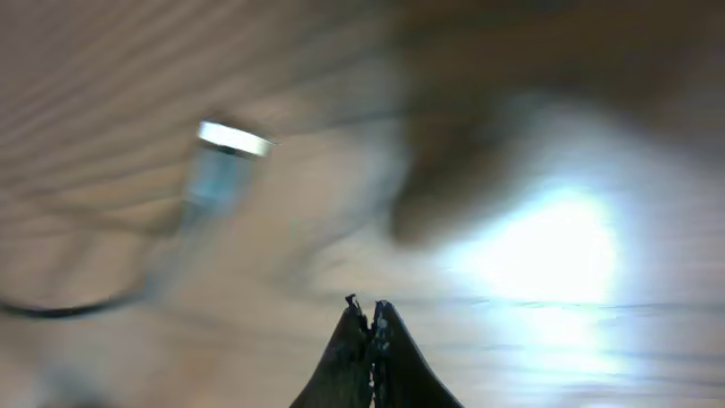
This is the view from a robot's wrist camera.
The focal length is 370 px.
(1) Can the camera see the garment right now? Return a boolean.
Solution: False
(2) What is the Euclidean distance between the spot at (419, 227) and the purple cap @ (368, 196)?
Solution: I can't spot any purple cap.
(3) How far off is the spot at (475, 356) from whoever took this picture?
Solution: It's about 12.3 cm away.
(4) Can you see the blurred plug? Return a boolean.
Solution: True
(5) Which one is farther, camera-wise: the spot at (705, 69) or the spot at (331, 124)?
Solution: The spot at (331, 124) is more distant.
